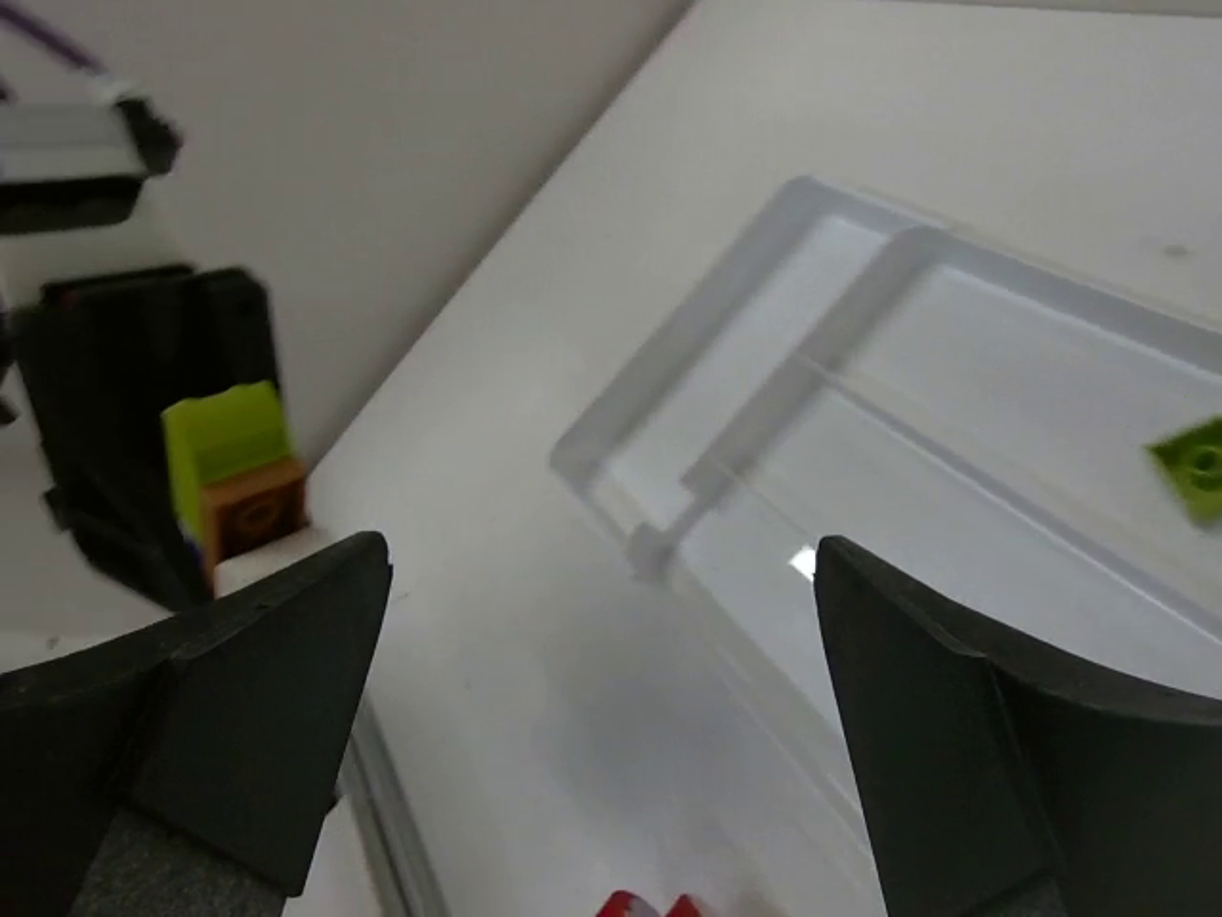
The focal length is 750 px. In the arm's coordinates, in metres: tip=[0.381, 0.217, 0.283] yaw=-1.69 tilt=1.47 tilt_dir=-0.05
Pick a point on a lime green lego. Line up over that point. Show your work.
Lime green lego: pixel (226, 434)
Going straight down, the gripper lands at: (953, 766)
Error right in the image: about -0.128 m
Error up in the image: about 0.063 m
Image right, in the arm's axes = (cos(yaw), sin(yaw)) = (cos(-1.69), sin(-1.69)) = (-0.119, -0.993)
Image up, in the arm's axes = (-sin(yaw), cos(yaw)) = (0.993, -0.119)
Move = error right * image right + error up * image up = -0.128 * (-0.119, -0.993) + 0.063 * (0.993, -0.119) = (0.078, 0.120) m
Target = tip + move = (0.381, 0.217) + (0.078, 0.120) = (0.459, 0.337) m
Distance to move = sqrt(0.078^2 + 0.120^2) = 0.143 m
Already lined up (within 0.02 m)? 0.143 >= 0.02, so no
